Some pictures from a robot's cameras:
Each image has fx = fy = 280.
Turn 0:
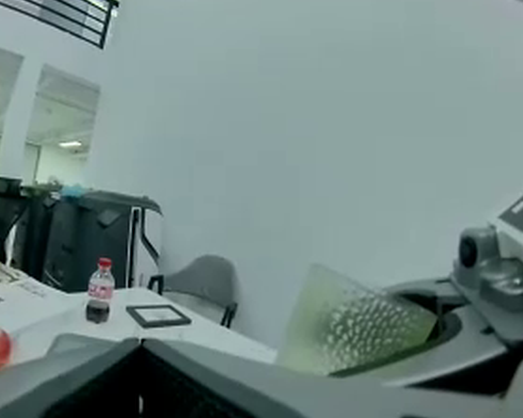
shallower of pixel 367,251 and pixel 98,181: pixel 367,251
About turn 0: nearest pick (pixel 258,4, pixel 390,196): pixel 390,196
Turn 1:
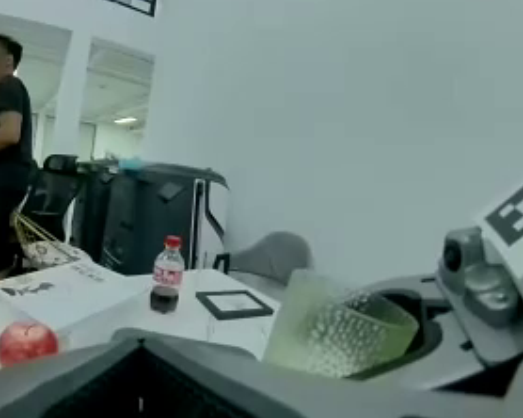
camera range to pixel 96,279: 49 cm
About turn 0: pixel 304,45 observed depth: 168 cm
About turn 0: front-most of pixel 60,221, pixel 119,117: pixel 60,221
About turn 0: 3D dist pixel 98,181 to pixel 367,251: 234 cm
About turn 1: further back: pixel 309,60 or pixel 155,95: pixel 155,95
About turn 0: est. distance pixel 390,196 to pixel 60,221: 175 cm
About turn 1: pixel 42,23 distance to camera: 179 cm
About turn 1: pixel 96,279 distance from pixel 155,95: 264 cm
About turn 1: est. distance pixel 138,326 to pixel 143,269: 98 cm
